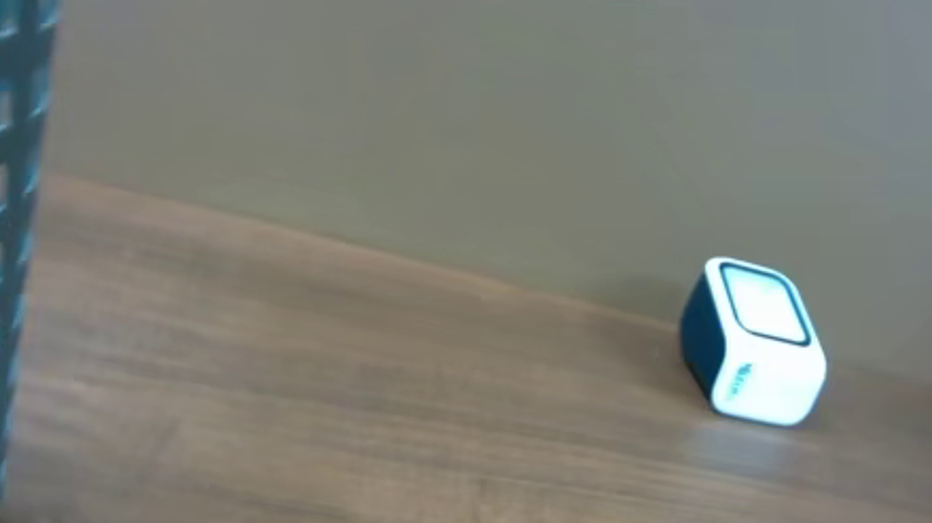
### The white barcode scanner seen at column 746, row 333 — how wide is it in reality? I need it in millimetres.
120

